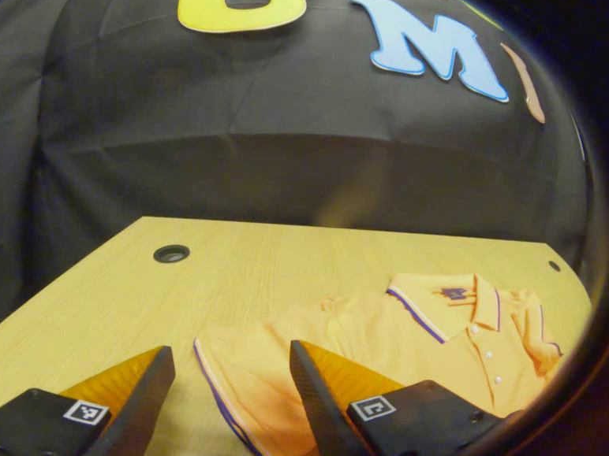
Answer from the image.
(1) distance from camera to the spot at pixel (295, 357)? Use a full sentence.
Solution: The scene depth at the spot at pixel (295, 357) is 12.9 cm.
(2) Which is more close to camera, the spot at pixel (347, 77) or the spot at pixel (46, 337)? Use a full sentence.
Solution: Depth-wise, of the spot at pixel (347, 77) and the spot at pixel (46, 337), the nearer is the spot at pixel (46, 337).
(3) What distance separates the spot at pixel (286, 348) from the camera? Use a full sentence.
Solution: As far as I can tell, the spot at pixel (286, 348) is 20.0 cm from the camera.
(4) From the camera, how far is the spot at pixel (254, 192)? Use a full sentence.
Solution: The distance between the lens and the spot at pixel (254, 192) is 47.9 cm.
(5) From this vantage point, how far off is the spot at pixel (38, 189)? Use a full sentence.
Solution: Looking through the camera, the spot at pixel (38, 189) is about 42.7 cm away.
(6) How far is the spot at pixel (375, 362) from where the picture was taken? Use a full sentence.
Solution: The camera is separated from the spot at pixel (375, 362) by 18.0 cm.
